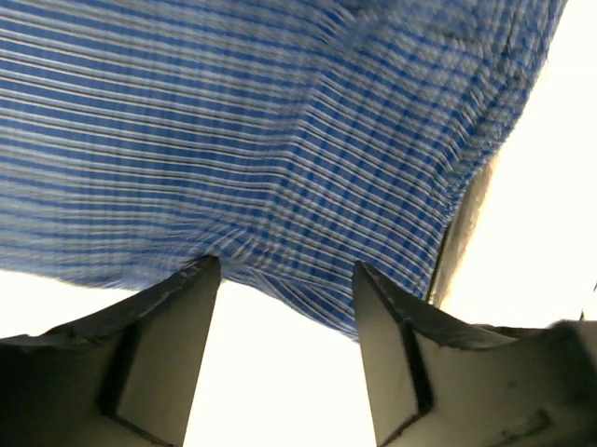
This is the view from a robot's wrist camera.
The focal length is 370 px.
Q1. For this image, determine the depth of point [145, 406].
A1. 3.3 inches

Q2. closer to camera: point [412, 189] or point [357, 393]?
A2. point [412, 189]

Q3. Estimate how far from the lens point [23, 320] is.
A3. 7.1 inches

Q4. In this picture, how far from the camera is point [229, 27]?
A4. 5.3 inches

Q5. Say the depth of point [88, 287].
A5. 6.7 inches

